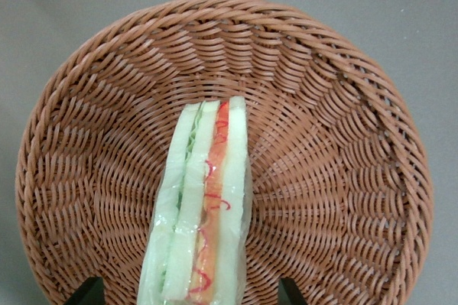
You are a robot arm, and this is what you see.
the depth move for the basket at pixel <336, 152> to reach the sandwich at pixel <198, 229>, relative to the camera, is closer
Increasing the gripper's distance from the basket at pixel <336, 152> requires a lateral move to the left.
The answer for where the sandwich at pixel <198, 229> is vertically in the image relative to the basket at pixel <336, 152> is down.
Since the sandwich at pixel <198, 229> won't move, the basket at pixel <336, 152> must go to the left in the image to meet it.
